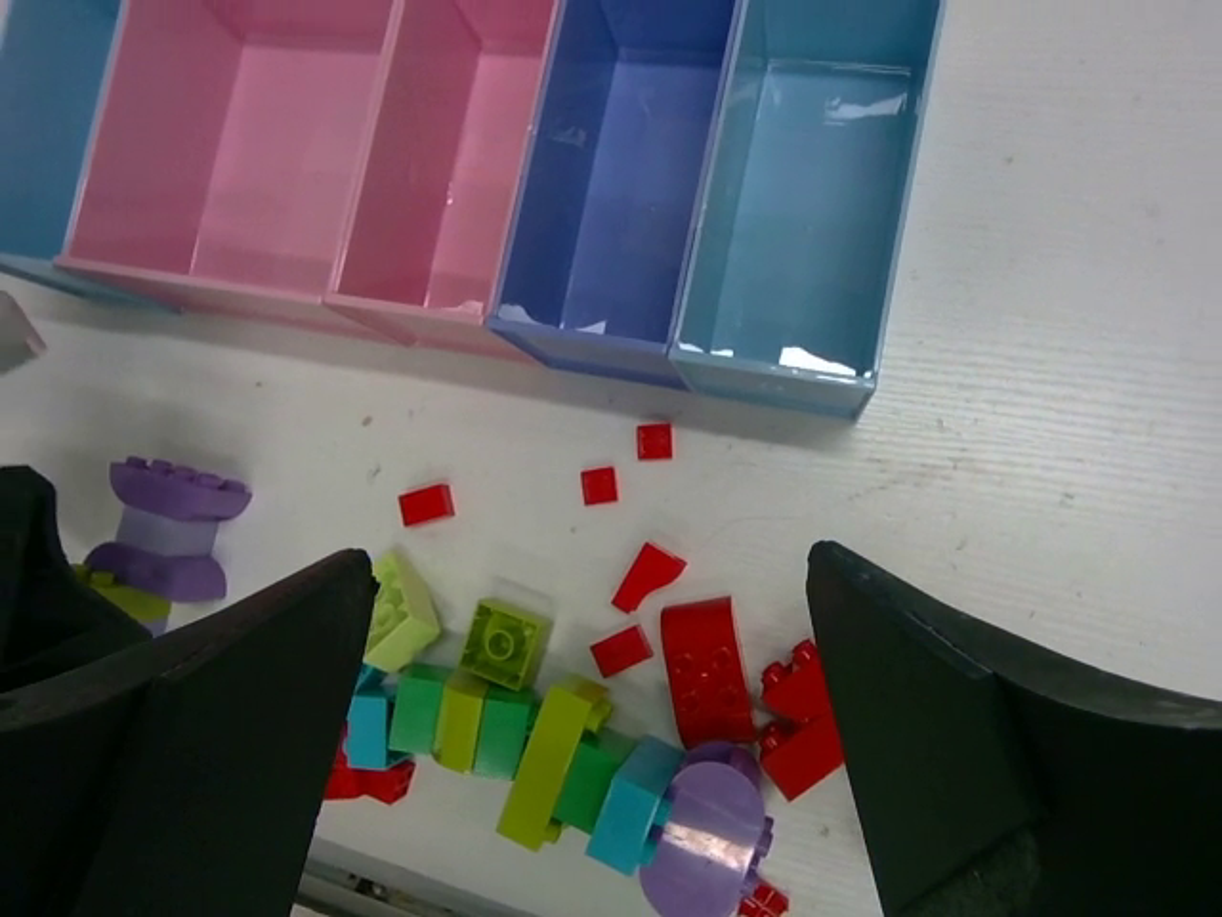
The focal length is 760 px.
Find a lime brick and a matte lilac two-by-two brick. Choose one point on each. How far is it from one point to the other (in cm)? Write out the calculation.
Lime brick: at (506, 639), depth ≈ 34.6 cm
Matte lilac two-by-two brick: at (176, 505), depth ≈ 37.2 cm
Gap across the image ≈ 17.9 cm
Depth gap = 37.2 - 34.6 = 2.6 cm
Total distance = √(gap across the image² + depth gap²) = √(17.9² + 2.6²) = 18.1 cm
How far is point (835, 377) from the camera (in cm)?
26.2
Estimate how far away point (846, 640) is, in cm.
12.4
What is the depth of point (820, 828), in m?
0.317
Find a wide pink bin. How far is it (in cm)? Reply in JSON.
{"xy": [417, 272], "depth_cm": 37.3}
